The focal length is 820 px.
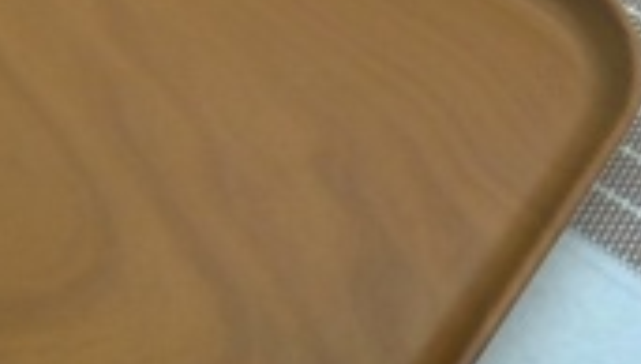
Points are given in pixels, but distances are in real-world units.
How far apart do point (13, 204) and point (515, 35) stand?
0.123 metres

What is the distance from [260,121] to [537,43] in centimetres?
7.1

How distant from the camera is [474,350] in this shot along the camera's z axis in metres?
0.158

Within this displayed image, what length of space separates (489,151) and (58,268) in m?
0.097

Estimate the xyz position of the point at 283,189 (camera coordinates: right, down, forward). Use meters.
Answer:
(-0.008, 0.001, 0.180)

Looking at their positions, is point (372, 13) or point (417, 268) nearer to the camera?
point (417, 268)

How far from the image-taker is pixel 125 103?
187 mm

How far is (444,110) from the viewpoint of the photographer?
0.189 m

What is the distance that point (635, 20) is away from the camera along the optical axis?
208 mm

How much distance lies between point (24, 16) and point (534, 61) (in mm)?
124

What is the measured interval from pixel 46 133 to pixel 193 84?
0.114ft

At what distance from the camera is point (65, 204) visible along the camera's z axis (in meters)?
0.176

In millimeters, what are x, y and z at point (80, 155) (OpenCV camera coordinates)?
(-53, -6, 181)

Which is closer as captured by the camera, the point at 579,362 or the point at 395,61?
the point at 579,362

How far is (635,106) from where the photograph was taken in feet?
0.591

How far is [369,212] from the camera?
179 millimetres

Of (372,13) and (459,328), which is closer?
(459,328)

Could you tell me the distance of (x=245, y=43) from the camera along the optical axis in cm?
19.5

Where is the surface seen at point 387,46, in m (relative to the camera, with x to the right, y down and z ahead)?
(0.016, -0.033, 0.196)

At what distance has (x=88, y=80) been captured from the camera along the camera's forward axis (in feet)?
0.619

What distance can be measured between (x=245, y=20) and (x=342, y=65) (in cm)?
2.7
